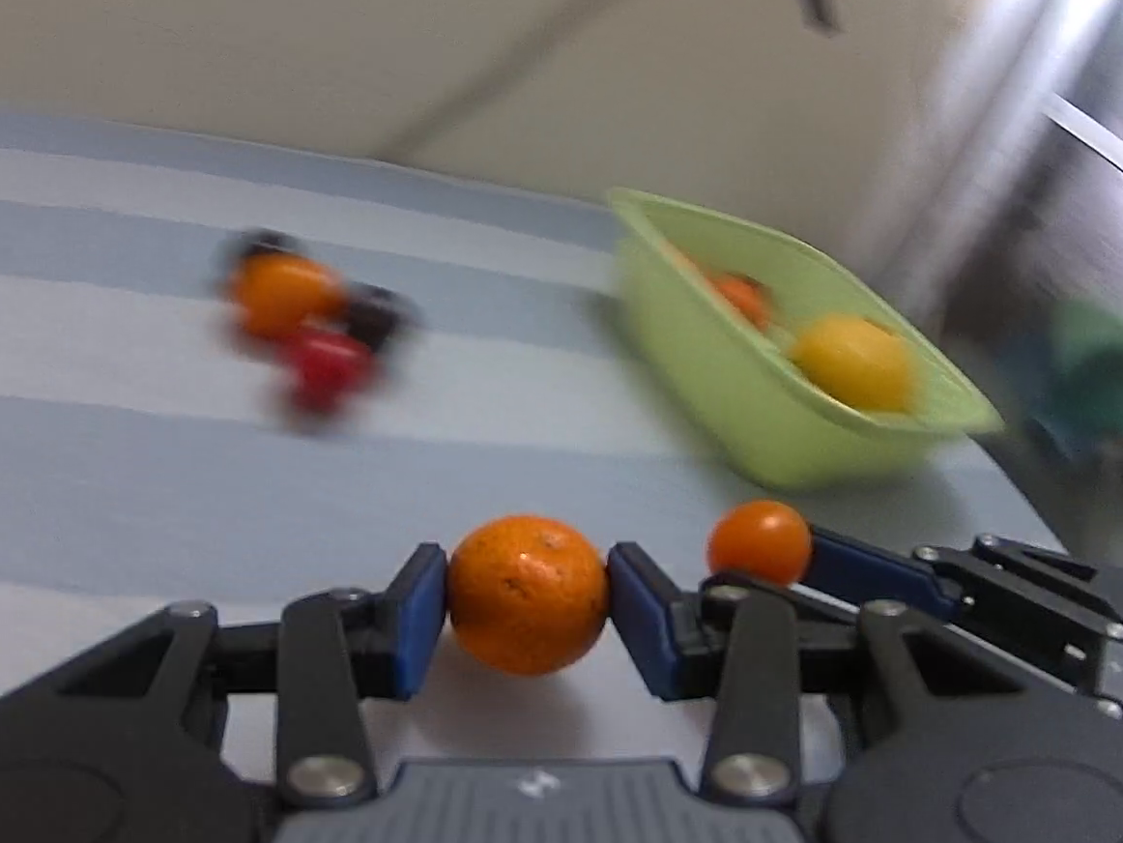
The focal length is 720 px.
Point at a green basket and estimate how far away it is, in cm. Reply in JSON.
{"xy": [780, 428], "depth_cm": 25.4}
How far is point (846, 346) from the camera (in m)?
0.297
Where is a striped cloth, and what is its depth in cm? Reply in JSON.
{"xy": [13, 437], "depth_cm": 15.4}
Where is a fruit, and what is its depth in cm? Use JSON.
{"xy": [528, 598], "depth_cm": 13.0}
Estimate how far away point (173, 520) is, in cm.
16.1
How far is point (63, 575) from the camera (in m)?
0.135
